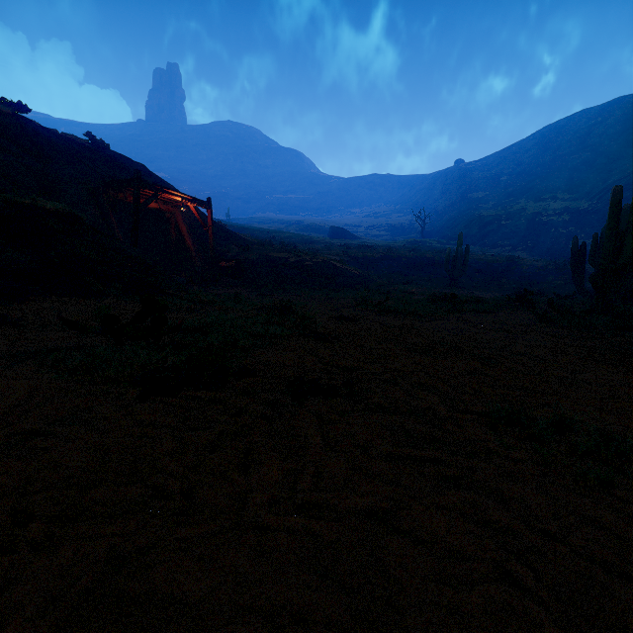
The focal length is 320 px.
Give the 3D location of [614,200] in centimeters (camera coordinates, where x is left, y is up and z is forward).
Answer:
(-830, 323, 880)

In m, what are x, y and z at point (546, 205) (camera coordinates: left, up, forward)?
(-40.69, 19.69, 56.00)

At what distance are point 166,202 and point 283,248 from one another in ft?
29.0

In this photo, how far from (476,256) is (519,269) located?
541 centimetres

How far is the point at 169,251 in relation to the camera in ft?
64.6

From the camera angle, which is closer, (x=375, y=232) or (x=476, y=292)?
(x=476, y=292)

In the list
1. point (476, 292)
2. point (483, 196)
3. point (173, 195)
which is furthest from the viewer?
point (483, 196)

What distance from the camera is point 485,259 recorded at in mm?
31516

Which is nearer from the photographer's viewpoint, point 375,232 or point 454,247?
point 454,247

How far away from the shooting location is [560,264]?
2959 centimetres

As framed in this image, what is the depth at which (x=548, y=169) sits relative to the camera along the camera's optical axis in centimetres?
6825

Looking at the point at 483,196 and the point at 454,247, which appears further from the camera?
the point at 483,196

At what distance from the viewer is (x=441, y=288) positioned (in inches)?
868

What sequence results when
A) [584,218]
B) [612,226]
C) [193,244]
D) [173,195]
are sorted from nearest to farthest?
[612,226], [173,195], [193,244], [584,218]

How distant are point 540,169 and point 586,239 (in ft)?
122

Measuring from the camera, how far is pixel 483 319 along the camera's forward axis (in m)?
7.43

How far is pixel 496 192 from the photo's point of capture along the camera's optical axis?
68.4 meters

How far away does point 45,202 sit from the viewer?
873 cm

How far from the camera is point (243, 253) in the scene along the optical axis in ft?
68.7

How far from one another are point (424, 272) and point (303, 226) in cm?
4659

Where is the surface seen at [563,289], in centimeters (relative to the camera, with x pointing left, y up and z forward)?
(-1933, 213, 2480)

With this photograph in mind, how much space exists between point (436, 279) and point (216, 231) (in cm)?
1948

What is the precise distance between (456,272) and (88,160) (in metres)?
23.8
